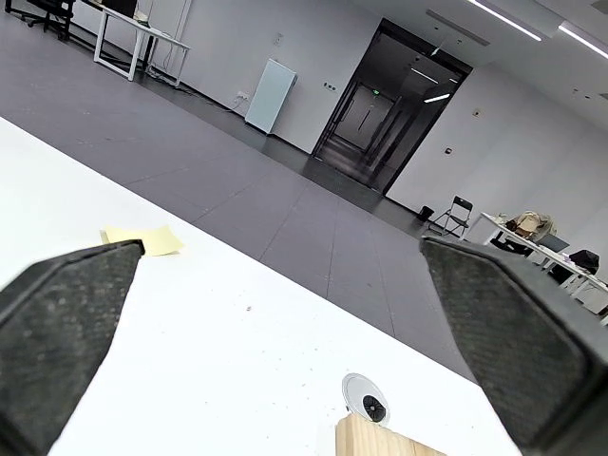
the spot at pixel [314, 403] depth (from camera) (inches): 11.4
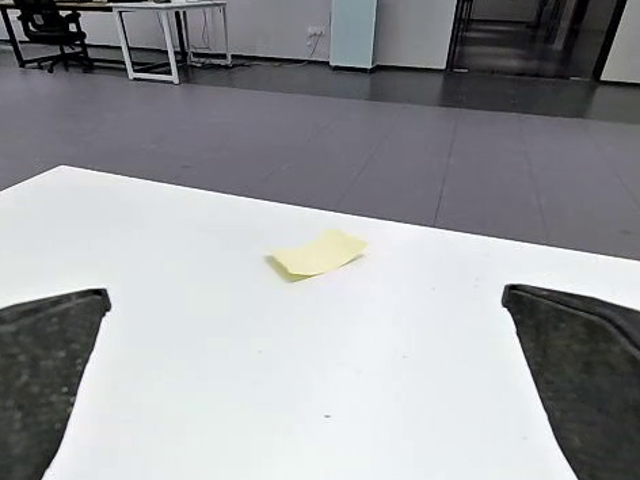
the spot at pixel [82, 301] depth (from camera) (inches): 3.5
